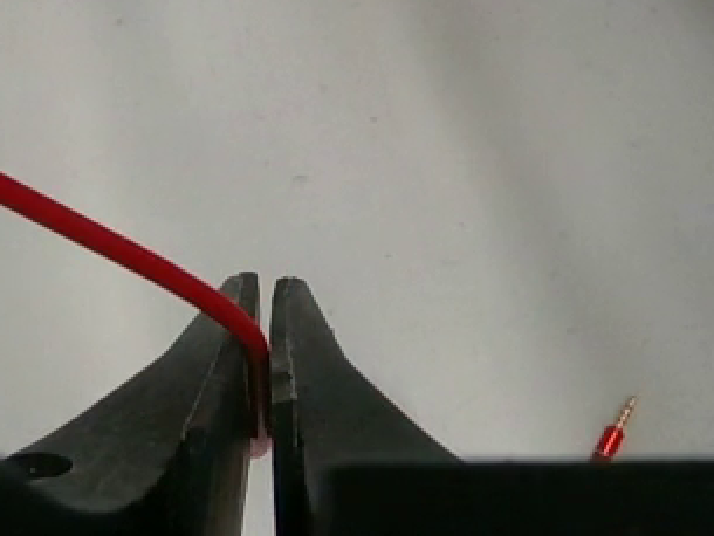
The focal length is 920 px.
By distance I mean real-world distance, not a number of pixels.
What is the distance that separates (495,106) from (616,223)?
7.8cm

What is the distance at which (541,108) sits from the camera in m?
0.42

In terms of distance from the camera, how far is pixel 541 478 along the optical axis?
0.117 ft

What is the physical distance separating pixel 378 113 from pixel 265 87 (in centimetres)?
6.0

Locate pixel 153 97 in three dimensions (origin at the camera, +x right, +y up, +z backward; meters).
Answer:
(-0.104, 0.088, -0.460)

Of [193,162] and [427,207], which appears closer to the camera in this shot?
[427,207]

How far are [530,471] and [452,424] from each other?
351mm

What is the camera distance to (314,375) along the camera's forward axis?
101 millimetres

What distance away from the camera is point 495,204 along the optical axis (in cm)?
40.8

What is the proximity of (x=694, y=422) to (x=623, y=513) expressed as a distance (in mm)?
354

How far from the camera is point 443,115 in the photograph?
0.43 m

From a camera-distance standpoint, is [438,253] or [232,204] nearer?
[438,253]

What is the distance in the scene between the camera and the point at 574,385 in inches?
14.84

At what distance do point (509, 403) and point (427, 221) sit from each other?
0.287ft

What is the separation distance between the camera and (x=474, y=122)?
423mm

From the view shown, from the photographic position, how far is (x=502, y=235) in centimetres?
40.3

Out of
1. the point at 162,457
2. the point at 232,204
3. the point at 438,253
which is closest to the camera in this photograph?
the point at 162,457

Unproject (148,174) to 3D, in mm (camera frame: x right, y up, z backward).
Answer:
(-103, 46, -445)

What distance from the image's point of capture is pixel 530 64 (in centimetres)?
42.8

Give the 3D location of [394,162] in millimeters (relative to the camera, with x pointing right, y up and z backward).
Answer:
(17, 49, -424)

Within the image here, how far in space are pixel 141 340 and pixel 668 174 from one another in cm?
24.3

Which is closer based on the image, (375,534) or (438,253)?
(375,534)

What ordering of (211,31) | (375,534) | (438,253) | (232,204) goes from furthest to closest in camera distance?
(211,31) > (232,204) > (438,253) > (375,534)
